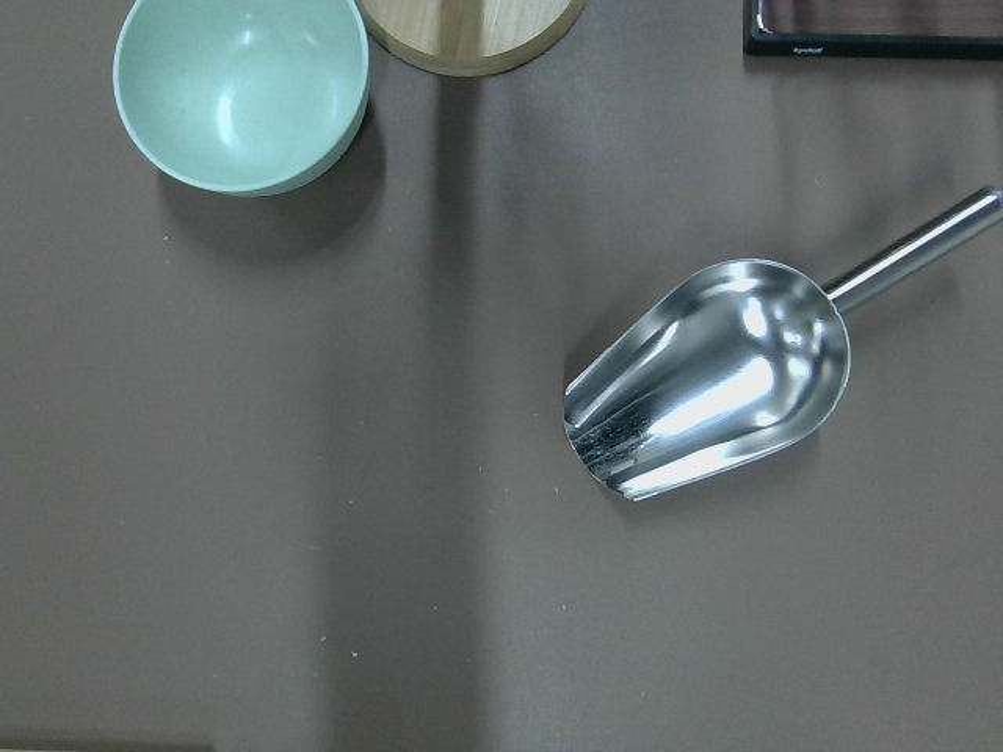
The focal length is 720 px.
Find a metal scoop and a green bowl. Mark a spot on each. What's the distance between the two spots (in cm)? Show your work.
Metal scoop: at (732, 368), depth ≈ 37.6 cm
Green bowl: at (242, 94), depth ≈ 42.2 cm
Gap across the image ≈ 31.5 cm
Depth gap = 42.2 - 37.6 = 4.6 cm
Total distance = √(gap across the image² + depth gap²) = √(31.5² + 4.6²) = 31.8 cm
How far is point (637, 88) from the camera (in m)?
0.419
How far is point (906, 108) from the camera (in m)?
0.409
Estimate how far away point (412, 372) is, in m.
0.411
